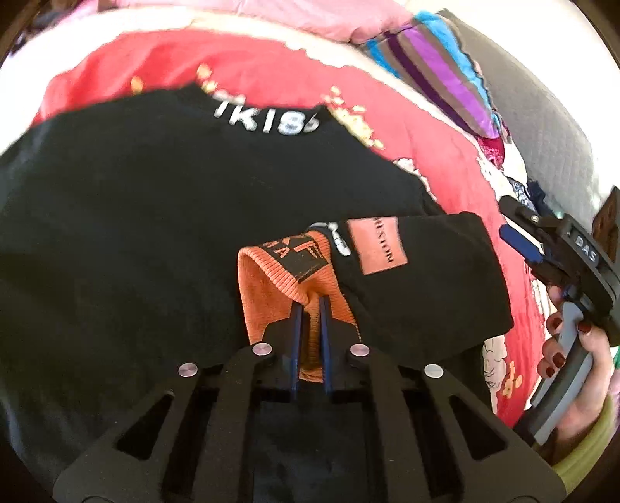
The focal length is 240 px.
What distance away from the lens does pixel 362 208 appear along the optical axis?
0.180m

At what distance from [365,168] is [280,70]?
0.187 m

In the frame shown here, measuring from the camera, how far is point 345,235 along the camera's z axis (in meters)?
0.160

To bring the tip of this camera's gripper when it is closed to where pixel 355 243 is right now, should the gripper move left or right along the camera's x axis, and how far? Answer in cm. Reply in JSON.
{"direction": "right", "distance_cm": 3.2}

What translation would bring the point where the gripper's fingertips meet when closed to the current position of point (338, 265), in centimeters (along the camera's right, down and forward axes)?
(1.8, -2.3, 1.9)

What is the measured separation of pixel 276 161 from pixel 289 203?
0.122 feet

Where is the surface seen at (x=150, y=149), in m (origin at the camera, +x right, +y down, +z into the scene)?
(-0.102, -0.062, 0.119)

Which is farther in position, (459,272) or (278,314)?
(459,272)

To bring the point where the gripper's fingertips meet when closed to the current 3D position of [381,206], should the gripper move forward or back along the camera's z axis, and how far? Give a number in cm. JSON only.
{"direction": "forward", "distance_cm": 6.1}

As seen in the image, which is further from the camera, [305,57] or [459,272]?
[305,57]

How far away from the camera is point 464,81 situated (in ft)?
1.530

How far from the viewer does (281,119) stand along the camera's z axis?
177 mm

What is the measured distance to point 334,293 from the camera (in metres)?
0.127

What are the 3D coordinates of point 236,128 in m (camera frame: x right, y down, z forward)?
(-0.056, -0.092, 0.163)

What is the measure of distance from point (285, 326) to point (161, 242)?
7.5 centimetres

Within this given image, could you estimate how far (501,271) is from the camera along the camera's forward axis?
19.7 centimetres

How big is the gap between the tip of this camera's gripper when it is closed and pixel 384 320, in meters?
0.053

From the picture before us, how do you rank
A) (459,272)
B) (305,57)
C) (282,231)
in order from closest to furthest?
(282,231), (459,272), (305,57)

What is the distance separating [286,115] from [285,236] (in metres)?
0.110

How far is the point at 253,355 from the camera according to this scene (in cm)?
7.3

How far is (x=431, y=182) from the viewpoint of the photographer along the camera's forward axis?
284 millimetres

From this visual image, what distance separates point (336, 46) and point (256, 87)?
0.487 m

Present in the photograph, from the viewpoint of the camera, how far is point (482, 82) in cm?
47.1

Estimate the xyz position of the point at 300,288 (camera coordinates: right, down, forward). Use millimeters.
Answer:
(-5, 20, 115)

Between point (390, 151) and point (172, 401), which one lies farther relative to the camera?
point (390, 151)

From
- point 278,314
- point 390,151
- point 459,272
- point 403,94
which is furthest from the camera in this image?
point 403,94

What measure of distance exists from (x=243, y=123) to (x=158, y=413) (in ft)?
0.624
